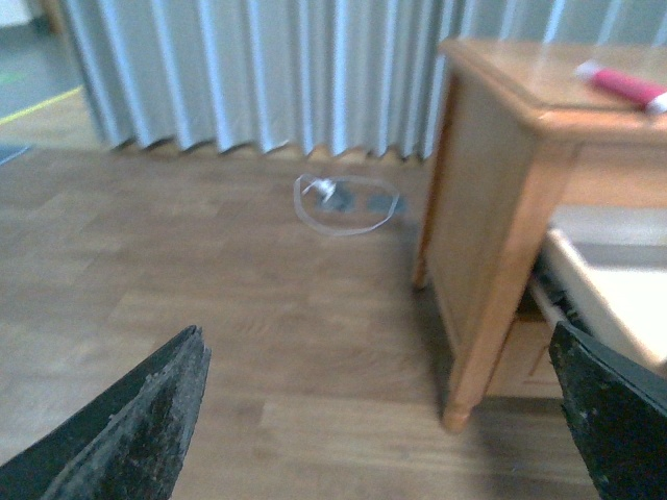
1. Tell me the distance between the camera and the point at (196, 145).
63.2 inches
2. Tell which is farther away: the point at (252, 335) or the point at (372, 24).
the point at (372, 24)
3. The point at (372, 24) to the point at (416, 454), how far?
49.3 inches
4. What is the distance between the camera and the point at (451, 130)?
26.5 inches
